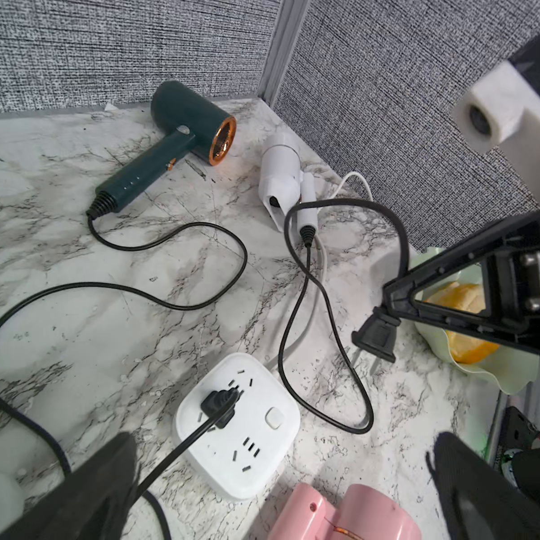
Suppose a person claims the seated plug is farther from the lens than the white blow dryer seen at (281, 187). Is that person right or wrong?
wrong

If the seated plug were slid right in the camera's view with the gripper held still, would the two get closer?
yes

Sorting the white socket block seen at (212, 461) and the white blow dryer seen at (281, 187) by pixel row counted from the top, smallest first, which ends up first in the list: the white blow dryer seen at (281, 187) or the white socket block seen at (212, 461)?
the white blow dryer

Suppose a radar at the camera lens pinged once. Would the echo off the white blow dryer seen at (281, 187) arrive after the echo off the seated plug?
yes

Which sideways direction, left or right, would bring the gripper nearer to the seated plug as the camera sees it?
left

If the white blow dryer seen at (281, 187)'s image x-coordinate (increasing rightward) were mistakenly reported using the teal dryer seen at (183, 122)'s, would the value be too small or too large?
too small

